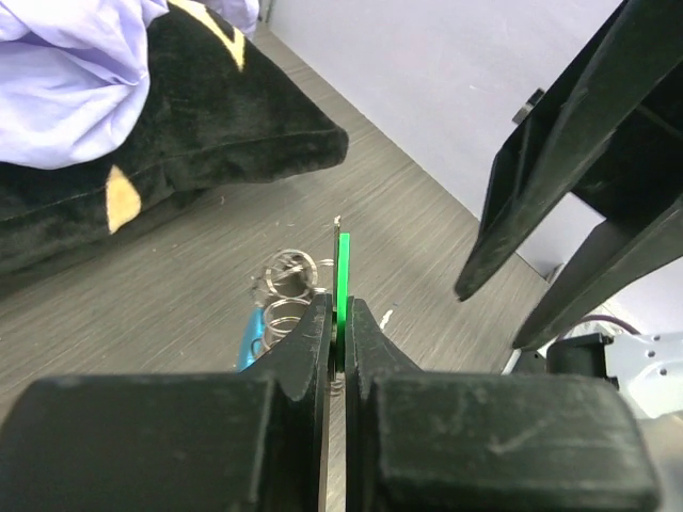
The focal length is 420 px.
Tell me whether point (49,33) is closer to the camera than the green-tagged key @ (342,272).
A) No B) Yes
A)
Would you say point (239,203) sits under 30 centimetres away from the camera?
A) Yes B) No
B)
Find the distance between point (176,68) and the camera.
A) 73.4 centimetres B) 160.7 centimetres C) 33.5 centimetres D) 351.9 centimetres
C)
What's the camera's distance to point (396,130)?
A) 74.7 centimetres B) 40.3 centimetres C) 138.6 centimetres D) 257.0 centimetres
A)
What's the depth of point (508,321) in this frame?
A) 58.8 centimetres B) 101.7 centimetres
A)
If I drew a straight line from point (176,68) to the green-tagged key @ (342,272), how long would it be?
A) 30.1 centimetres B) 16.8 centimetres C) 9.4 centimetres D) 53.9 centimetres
A)
